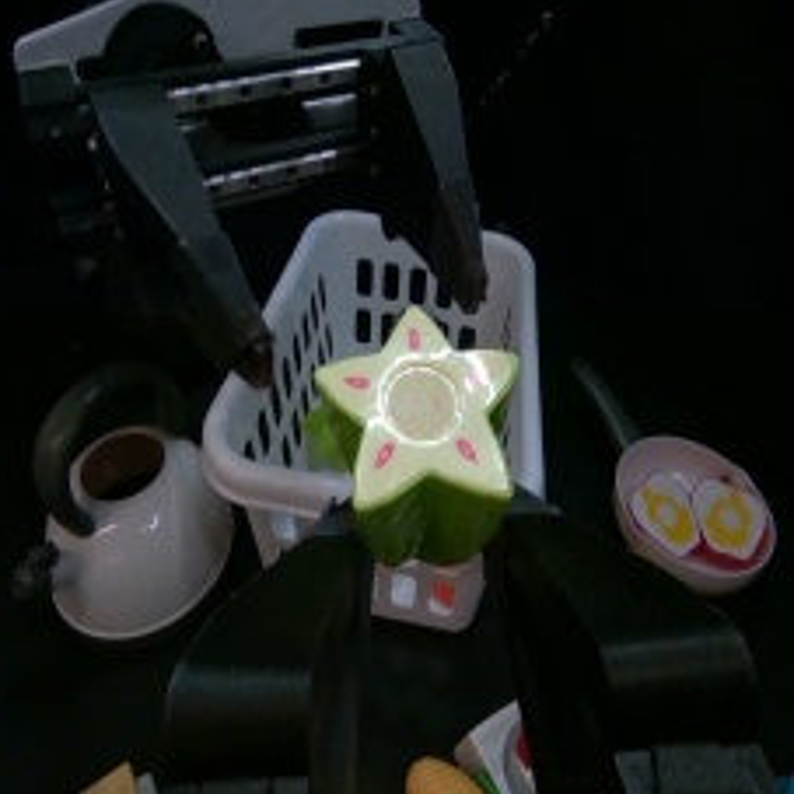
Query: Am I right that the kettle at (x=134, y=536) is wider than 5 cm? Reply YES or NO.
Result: YES
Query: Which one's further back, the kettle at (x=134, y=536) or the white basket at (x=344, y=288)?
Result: the white basket
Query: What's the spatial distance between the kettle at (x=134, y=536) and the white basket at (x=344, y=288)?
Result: 26.1 cm
